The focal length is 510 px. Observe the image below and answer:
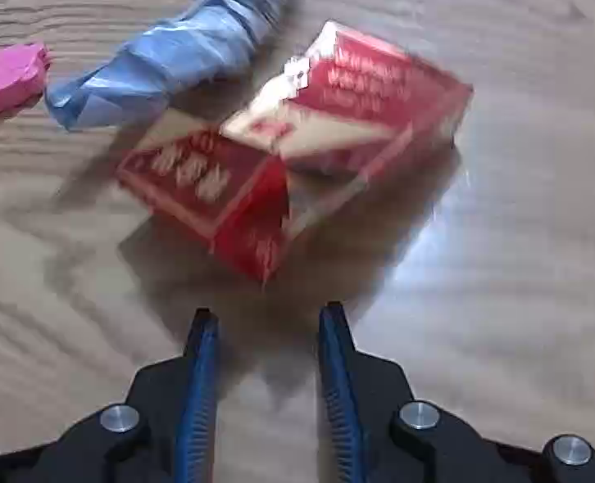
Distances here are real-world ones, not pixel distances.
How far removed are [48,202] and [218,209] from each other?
81 millimetres

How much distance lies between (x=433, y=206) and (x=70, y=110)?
0.382 feet

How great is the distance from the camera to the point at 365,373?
9.6cm

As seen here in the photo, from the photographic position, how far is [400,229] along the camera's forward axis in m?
0.145

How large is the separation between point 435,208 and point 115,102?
4.16 inches

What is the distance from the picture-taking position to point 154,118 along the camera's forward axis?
0.567ft

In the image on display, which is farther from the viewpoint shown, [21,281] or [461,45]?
[461,45]

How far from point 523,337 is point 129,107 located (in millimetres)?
139

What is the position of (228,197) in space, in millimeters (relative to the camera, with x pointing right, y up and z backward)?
(-16, 10, -114)

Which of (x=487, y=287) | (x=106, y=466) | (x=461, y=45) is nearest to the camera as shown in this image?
(x=106, y=466)

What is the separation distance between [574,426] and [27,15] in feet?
0.969

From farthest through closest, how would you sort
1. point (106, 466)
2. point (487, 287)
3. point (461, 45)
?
point (461, 45)
point (487, 287)
point (106, 466)

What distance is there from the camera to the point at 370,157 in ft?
0.386

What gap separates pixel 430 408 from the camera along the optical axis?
0.268ft

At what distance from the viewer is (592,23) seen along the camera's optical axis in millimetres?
186

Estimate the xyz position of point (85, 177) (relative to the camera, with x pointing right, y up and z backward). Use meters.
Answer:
(-0.073, 0.022, -0.163)

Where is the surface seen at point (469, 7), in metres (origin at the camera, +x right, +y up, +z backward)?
(0.076, 0.100, -0.193)

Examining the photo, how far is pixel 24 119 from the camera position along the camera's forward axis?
180 mm

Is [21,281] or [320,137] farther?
[21,281]

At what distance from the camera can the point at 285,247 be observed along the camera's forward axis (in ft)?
0.372

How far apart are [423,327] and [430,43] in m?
0.114

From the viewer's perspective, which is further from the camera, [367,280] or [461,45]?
[461,45]

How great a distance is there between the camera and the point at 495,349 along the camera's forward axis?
0.411 ft
